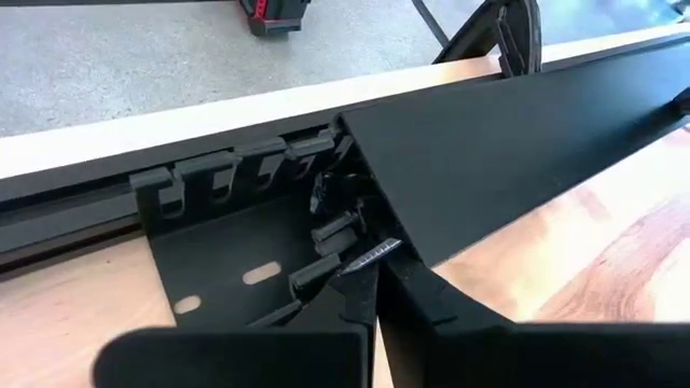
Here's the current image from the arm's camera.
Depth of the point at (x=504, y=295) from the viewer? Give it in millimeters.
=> 154 millimeters
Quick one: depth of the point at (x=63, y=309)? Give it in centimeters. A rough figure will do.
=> 10 centimeters
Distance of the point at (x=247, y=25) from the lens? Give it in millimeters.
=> 1129 millimeters
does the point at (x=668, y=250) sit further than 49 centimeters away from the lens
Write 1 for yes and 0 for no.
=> 0
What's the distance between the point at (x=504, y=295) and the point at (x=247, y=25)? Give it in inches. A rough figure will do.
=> 48 inches
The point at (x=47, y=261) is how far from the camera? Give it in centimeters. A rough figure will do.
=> 10 centimeters
